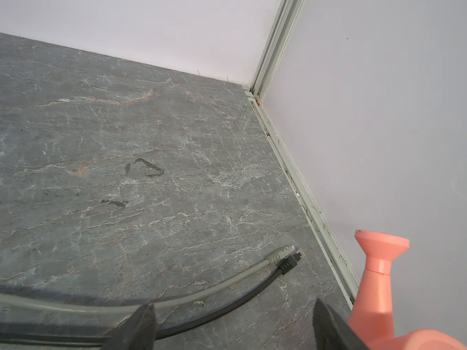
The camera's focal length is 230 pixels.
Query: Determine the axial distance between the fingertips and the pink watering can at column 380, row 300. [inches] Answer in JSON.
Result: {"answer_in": 2.7}
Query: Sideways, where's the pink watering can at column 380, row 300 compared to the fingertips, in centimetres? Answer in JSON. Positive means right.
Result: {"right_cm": 12.4}
